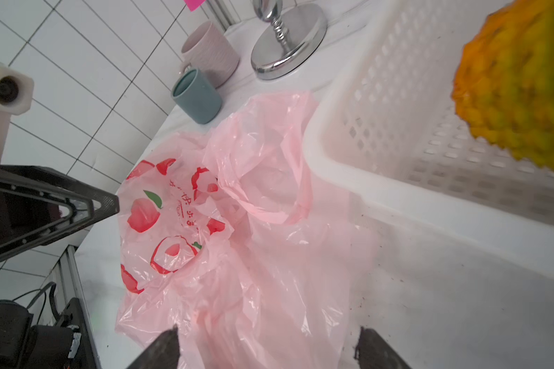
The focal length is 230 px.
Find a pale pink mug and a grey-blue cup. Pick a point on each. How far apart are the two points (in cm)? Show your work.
Pale pink mug: pixel (207, 51), depth ≈ 47.2 cm
Grey-blue cup: pixel (196, 95), depth ≈ 43.8 cm
Offset in the image plane ≈ 9.9 cm
Depth offset = 47.2 - 43.8 = 3.4 cm
Total distance = √(offset in the image plane² + depth offset²) = √(9.9² + 3.4²) = 10.5 cm
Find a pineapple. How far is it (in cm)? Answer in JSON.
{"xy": [531, 95], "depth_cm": 12.1}
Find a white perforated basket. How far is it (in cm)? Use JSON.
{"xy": [389, 143], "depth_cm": 21.0}
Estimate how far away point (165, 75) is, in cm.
63.7
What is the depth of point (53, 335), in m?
0.354
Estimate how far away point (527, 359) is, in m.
0.140
